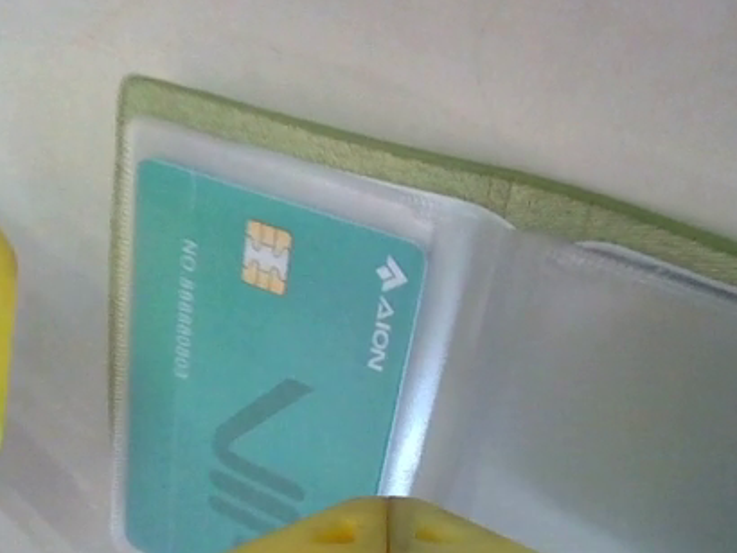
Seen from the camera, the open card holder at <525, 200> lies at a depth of 0.102 meters.
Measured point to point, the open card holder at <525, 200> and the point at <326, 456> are 0.055 meters apart.
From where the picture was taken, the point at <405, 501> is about 0.088 meters away.
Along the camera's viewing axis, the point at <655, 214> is 0.094 meters out.
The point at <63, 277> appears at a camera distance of 0.183 meters.
